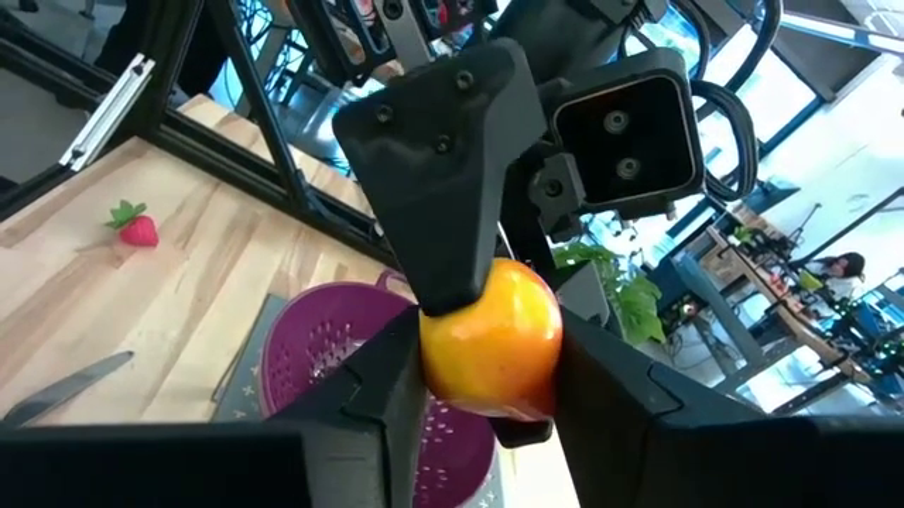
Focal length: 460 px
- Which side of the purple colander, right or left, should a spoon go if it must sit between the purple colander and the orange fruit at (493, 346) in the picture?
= right
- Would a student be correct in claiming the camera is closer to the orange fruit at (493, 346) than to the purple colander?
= yes
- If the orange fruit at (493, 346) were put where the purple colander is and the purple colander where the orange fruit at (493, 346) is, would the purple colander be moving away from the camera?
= no
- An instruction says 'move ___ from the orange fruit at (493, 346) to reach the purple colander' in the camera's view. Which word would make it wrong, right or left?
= right
